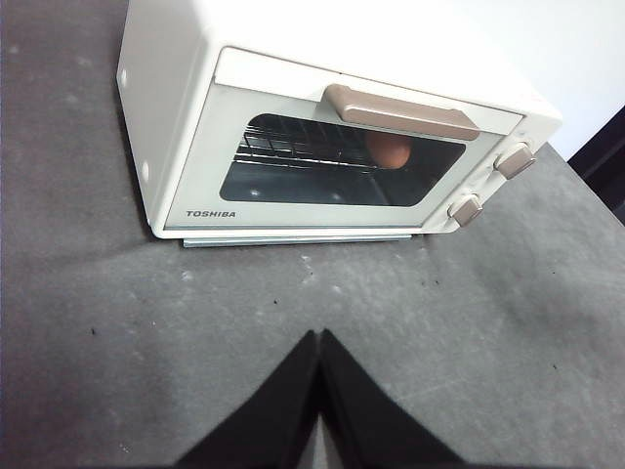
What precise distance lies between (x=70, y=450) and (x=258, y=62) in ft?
0.834

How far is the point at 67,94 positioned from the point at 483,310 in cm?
51.1

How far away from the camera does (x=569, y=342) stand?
1.853ft

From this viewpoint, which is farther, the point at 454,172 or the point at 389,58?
the point at 454,172

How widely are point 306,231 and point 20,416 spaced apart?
0.259m

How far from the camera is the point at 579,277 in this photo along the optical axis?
68.9 centimetres

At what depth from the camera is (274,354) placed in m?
0.366

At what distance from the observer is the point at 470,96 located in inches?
13.85

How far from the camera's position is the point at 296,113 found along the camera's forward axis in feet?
0.990

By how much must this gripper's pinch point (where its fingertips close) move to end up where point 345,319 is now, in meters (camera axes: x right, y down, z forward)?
(0.023, 0.051, 0.300)

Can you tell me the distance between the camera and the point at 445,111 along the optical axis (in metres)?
0.344

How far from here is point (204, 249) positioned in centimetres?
40.2

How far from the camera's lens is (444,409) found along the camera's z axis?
407 mm

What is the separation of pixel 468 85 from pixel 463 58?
0.061 meters

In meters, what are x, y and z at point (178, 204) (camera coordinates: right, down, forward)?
(-0.107, -0.023, 0.336)

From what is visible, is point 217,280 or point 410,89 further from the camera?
point 217,280

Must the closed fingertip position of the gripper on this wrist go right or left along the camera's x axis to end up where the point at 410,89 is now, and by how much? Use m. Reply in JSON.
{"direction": "right", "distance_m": 0.064}

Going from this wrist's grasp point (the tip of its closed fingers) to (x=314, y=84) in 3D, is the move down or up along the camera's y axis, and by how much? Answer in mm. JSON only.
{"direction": "up", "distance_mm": 127}

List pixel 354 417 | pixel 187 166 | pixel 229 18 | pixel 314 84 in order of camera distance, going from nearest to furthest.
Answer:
pixel 354 417
pixel 229 18
pixel 314 84
pixel 187 166

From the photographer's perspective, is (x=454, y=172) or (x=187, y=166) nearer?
(x=187, y=166)

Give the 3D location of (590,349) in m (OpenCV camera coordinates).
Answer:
(0.348, 0.147, 0.574)

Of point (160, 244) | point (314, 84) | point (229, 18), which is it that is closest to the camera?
point (229, 18)

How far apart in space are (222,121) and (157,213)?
9.7cm

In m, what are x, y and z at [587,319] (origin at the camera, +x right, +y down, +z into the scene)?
(0.371, 0.117, 0.619)

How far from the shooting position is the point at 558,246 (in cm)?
72.1

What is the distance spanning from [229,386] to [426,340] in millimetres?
214

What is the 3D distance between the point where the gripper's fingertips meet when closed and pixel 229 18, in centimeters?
20.6
